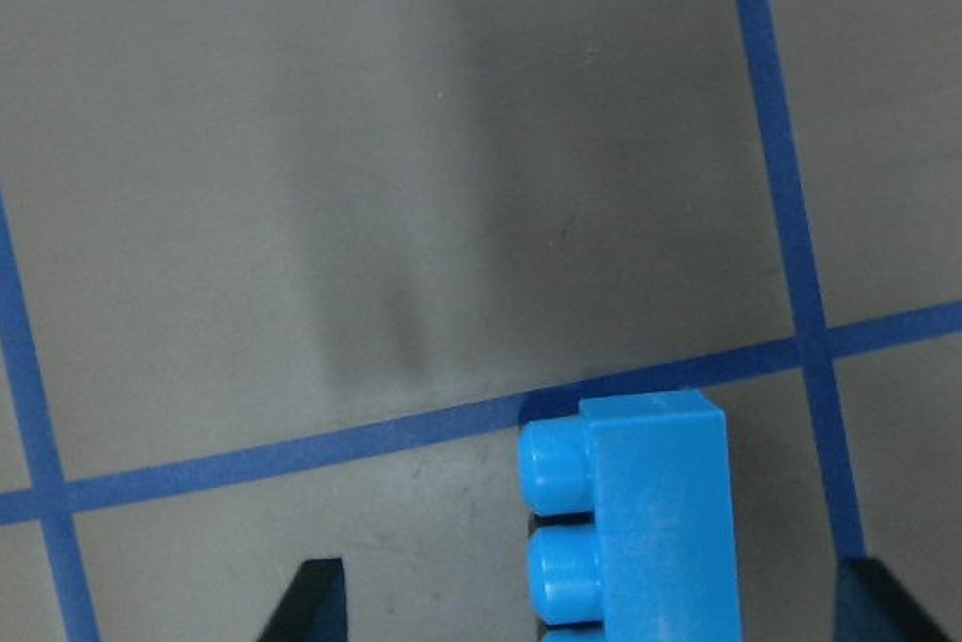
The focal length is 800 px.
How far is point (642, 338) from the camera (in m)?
0.249
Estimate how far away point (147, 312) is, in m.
0.243
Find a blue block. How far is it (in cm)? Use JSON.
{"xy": [635, 587], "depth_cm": 22.2}
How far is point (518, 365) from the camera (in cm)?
24.8
